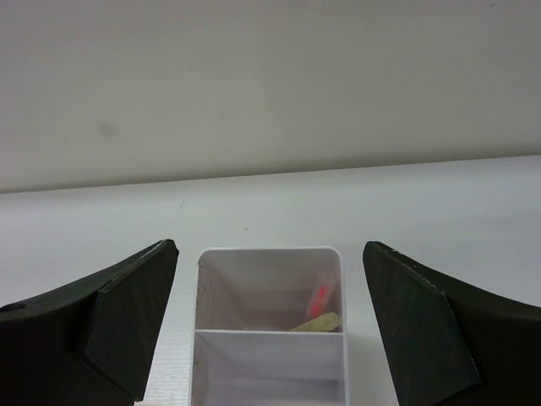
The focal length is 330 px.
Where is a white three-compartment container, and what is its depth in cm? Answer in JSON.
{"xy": [250, 361], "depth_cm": 24.6}
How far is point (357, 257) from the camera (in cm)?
35.3
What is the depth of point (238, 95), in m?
0.38
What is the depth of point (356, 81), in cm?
35.9
